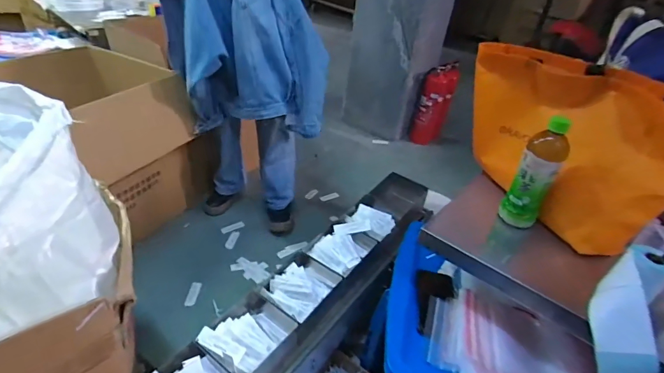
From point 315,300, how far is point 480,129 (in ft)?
1.738

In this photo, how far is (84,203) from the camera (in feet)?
1.752

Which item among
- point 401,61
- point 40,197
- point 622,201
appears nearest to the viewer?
point 40,197

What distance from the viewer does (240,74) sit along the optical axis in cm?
122.6

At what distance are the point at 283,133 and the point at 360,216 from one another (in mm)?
561

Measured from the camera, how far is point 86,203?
53.9 cm

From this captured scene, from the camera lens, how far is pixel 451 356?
2.194 feet

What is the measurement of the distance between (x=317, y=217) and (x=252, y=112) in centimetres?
54.9

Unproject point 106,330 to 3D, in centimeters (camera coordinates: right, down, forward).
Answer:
(-34.5, 22.0, 58.6)

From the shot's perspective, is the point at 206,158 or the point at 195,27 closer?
the point at 195,27

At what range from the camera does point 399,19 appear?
1.997 metres

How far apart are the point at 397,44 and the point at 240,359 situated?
6.115 ft

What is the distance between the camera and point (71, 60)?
1507mm

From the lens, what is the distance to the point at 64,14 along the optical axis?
5.693 ft

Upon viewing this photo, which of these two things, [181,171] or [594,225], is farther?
[181,171]

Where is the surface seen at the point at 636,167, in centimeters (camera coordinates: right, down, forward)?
(58.7, -3.6, 73.9)

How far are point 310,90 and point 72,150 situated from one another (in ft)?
3.044

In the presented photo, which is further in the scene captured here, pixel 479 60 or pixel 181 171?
pixel 181 171

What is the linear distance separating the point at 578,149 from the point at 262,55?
36.02 inches

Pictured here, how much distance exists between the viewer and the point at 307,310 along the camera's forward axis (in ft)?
2.649

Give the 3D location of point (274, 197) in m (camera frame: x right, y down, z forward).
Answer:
(-0.233, 0.046, 1.571)

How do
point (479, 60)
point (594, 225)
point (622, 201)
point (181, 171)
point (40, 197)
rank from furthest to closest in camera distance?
point (181, 171), point (479, 60), point (594, 225), point (622, 201), point (40, 197)

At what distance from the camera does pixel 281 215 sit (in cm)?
158.8
